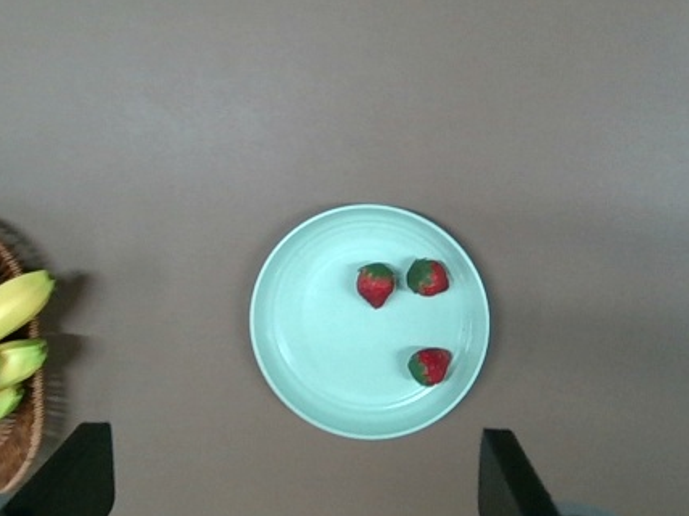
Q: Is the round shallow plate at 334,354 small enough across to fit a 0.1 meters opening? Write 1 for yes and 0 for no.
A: 0
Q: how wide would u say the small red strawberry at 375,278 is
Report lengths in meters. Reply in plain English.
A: From the image, the width of the small red strawberry at 375,278 is estimated at 0.033 meters.
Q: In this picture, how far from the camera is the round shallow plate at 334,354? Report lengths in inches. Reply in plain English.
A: In camera coordinates, the round shallow plate at 334,354 has a depth of 21.4 inches.
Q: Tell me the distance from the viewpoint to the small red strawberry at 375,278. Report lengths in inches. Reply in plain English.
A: The estimated depth of the small red strawberry at 375,278 from the camera is 20.0 inches.
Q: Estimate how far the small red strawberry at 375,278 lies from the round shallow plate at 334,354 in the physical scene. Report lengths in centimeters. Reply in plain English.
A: The 3D distance between the round shallow plate at 334,354 and the small red strawberry at 375,278 comes to 8.4 centimeters.
